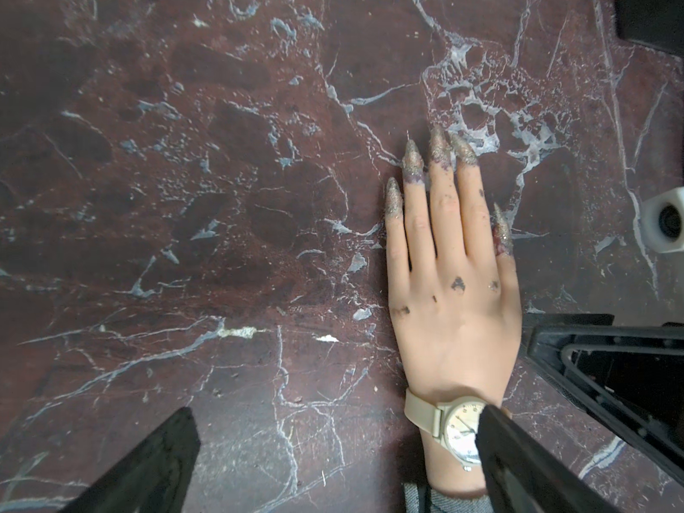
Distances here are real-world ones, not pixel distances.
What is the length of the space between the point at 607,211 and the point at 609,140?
0.068m

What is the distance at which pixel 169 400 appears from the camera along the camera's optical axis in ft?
0.492

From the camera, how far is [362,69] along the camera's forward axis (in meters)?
0.198

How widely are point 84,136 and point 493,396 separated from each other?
26.3cm

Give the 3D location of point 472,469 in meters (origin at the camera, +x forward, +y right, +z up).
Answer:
(0.170, 0.076, -0.116)

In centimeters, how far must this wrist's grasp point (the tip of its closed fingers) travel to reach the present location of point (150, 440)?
5.3

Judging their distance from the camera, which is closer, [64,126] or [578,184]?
[64,126]

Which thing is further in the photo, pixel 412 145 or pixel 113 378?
pixel 412 145

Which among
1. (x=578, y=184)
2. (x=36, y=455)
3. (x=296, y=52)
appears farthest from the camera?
(x=578, y=184)

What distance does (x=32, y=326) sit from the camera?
0.431 feet

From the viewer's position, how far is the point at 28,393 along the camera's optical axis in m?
0.130

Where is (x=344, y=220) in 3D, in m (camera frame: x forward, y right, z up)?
(0.189, 0.002, 0.022)

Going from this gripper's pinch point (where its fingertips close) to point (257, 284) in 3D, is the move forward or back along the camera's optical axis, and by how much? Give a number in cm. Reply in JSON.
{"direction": "forward", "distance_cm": 7.3}

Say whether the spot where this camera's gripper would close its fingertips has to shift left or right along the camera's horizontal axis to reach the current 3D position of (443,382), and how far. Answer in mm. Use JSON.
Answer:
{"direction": "right", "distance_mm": 64}

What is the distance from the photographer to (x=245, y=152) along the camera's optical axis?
16.8 centimetres

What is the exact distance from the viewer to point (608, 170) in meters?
0.290

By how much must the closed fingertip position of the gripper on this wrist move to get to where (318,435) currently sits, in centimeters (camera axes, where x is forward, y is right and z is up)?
(8.2, -1.3, -5.4)

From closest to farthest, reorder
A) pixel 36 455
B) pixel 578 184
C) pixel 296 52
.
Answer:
1. pixel 36 455
2. pixel 296 52
3. pixel 578 184

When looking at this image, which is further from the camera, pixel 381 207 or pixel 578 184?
pixel 578 184

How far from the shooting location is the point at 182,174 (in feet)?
0.512

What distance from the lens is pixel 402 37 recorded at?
0.690ft

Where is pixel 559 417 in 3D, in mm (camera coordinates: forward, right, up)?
(253, 187, -130)

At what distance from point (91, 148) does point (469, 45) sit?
0.268 m

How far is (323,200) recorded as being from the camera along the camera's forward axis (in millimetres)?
184

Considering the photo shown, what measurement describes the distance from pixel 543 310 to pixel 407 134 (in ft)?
0.598

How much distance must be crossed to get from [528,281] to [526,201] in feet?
0.211

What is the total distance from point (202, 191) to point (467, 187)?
0.534 feet
